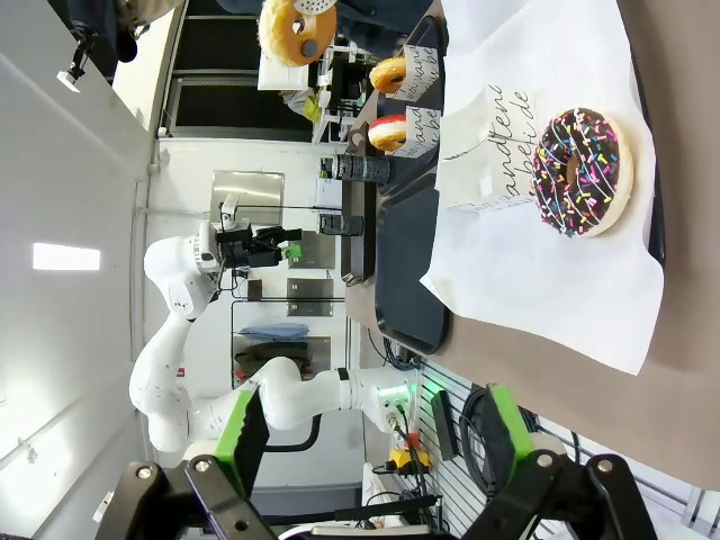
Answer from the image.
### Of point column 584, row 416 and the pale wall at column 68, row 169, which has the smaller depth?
point column 584, row 416

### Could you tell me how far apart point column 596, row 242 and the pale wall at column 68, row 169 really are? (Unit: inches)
117.2 inches

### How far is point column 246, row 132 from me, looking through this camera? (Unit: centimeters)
358.3 centimeters

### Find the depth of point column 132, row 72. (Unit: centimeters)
313.3 centimeters

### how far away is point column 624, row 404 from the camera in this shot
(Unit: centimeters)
24.1 centimeters

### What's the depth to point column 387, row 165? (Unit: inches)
28.7 inches

